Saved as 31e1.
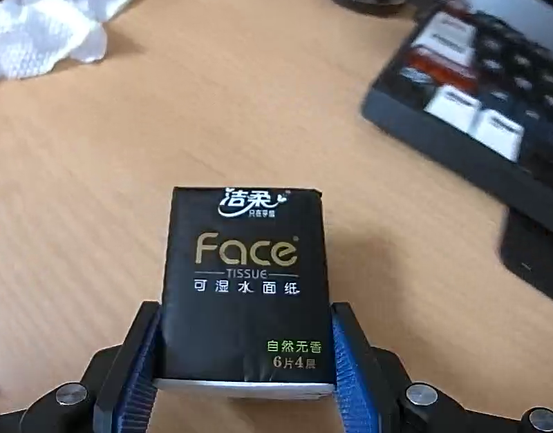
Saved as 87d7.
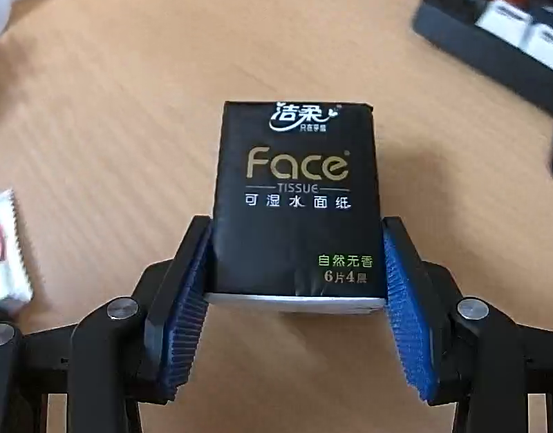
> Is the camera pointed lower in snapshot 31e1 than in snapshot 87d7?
No.
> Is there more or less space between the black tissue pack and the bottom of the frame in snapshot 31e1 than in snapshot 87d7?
Less.
